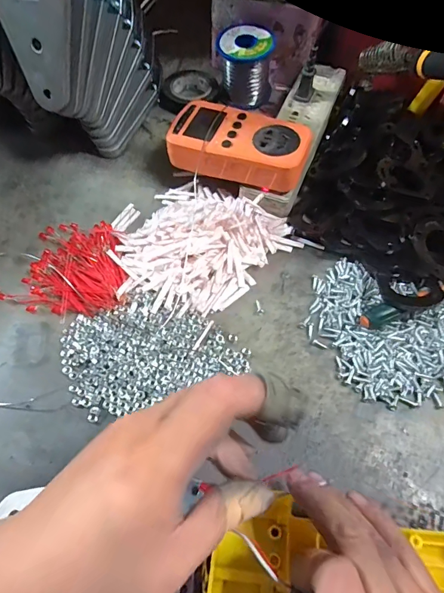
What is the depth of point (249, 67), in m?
0.43
